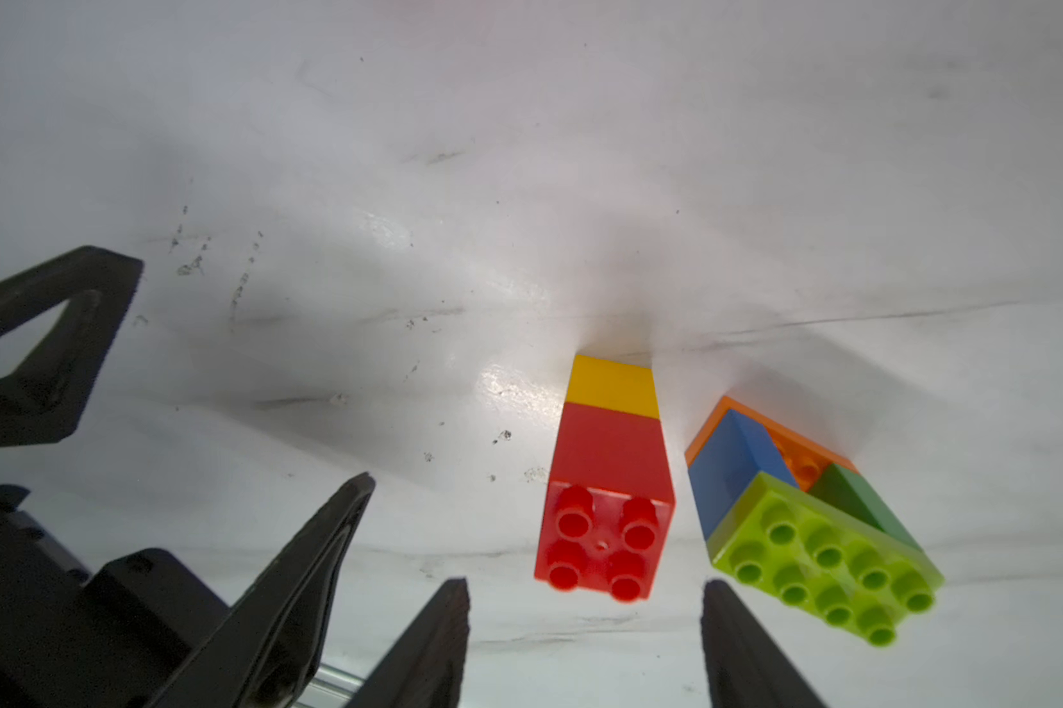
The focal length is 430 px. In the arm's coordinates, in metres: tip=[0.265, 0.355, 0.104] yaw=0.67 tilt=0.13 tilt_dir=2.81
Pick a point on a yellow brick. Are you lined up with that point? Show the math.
Yellow brick: pixel (609, 386)
Spot straight below the gripper: (590, 569)
Offset right in the picture ≈ 0.003 m
Offset up in the picture ≈ 0.023 m
Picture right, in the arm's axes = (cos(yaw), sin(yaw)) = (cos(0.67), sin(0.67)) = (0.784, 0.621)
Picture up, in the arm's axes = (-sin(yaw), cos(yaw)) = (-0.621, 0.784)
Move = offset right × picture right + offset up × picture up = 0.003 × (0.784, 0.621) + 0.023 × (-0.621, 0.784) = (-0.012, 0.020) m
Goal = tip + move = (0.265, 0.355) + (-0.012, 0.020) = (0.253, 0.375) m
Length of the move = √((-0.012)² + 0.020²) = 0.023 m
Lined up (within 0.02 m)? 0.023 ≥ 0.02, so no
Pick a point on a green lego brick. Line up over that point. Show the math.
Green lego brick: pixel (793, 548)
Spot straight below the gripper: (590, 569)
Offset right in the picture ≈ 0.059 m
Offset up in the picture ≈ -0.010 m (as if seen from straight overhead; perspective puts the point's pixel above the landing spot)
Picture right, in the arm's axes = (cos(yaw), sin(yaw)) = (cos(0.67), sin(0.67)) = (0.784, 0.621)
Picture up, in the arm's axes = (-sin(yaw), cos(yaw)) = (-0.621, 0.784)
Move = offset right × picture right + offset up × picture up = 0.059 × (0.784, 0.621) + (-0.010) × (-0.621, 0.784) = (0.052, 0.029) m
Goal = tip + move = (0.265, 0.355) + (0.052, 0.029) = (0.317, 0.384) m
Length of the move = √(0.052² + 0.029²) = 0.060 m
Lined up before moving (within 0.02 m)? 0.060 ≥ 0.02, so no
